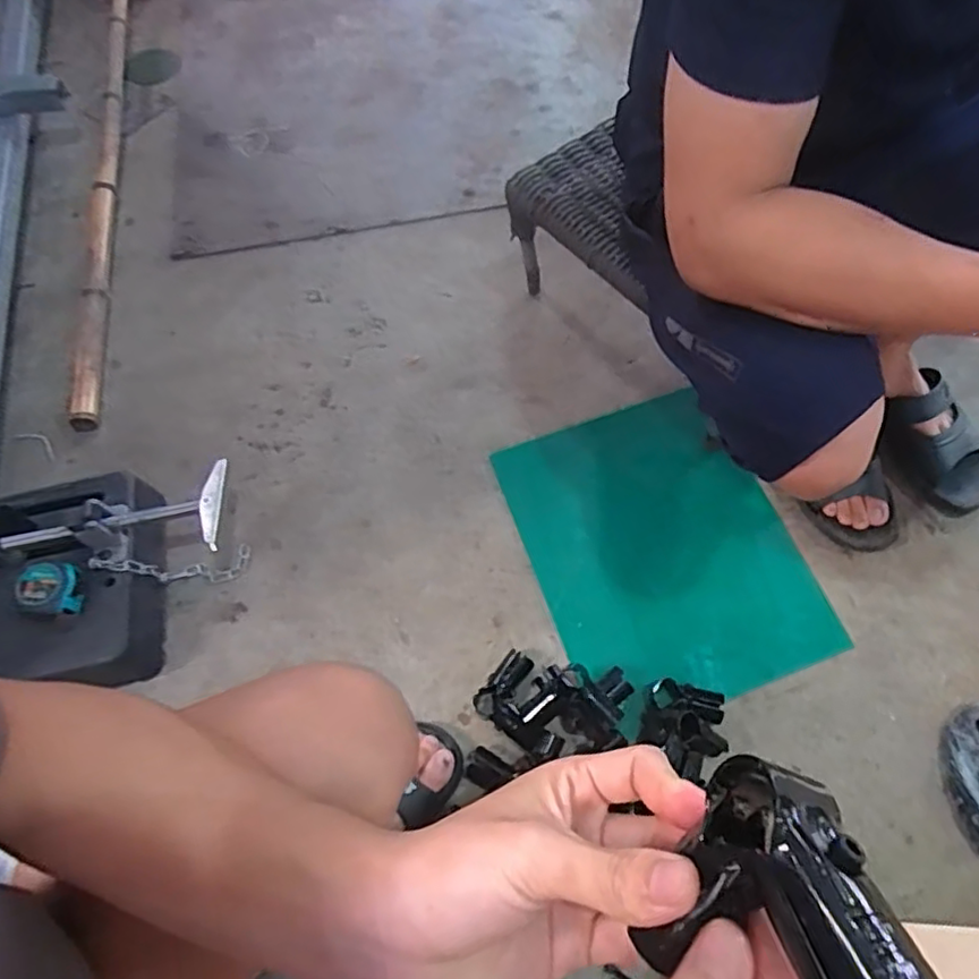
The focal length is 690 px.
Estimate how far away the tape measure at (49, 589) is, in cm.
75.9
